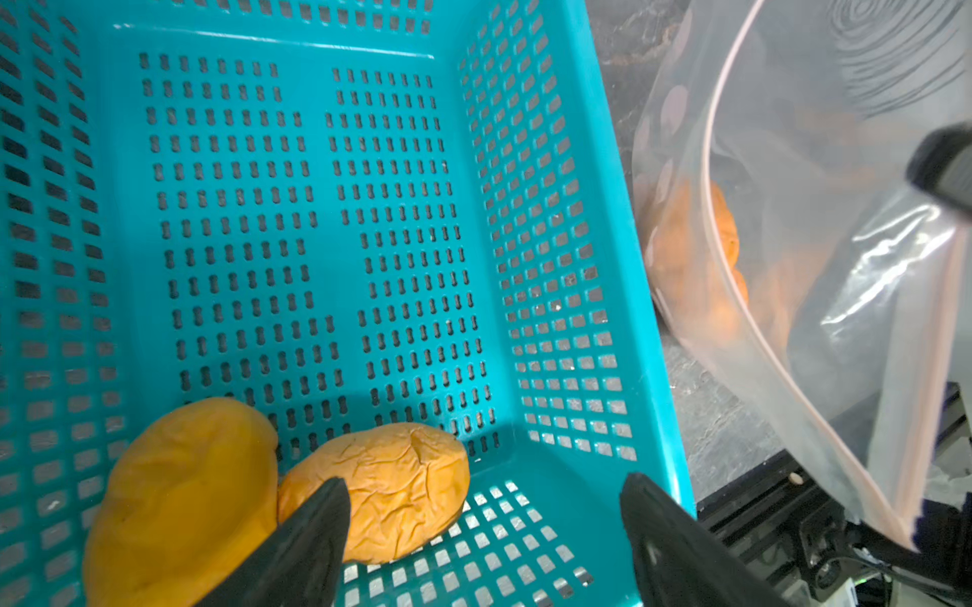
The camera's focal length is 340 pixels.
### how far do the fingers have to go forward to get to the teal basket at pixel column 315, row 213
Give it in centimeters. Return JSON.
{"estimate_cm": 14.8}

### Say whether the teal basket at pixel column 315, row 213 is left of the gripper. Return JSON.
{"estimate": true}

